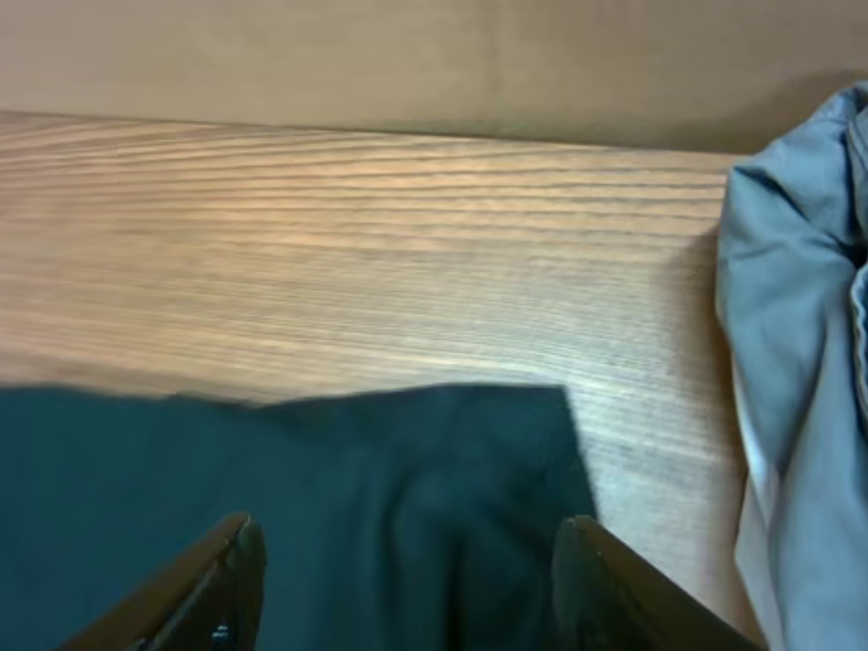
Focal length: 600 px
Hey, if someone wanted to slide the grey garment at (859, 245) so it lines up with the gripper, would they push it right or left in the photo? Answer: left
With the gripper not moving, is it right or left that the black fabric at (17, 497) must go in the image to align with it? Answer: right
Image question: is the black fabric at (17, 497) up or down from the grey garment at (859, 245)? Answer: down
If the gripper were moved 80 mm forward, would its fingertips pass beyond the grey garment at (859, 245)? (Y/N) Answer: N.
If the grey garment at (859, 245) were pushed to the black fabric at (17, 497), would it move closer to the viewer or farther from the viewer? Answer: farther
